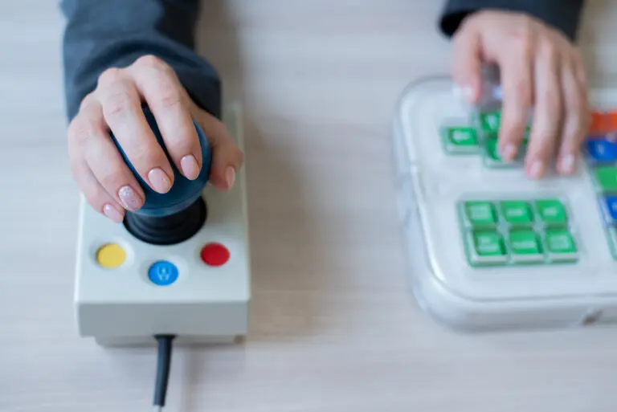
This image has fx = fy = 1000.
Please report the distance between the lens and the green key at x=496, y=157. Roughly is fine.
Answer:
61 cm
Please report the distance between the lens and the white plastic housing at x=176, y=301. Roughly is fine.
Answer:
51 cm
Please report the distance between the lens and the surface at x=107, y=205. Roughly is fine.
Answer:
52 cm
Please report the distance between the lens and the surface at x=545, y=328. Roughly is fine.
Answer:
57 cm
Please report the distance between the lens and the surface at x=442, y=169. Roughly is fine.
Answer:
60 cm
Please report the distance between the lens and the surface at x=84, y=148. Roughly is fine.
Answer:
53 cm
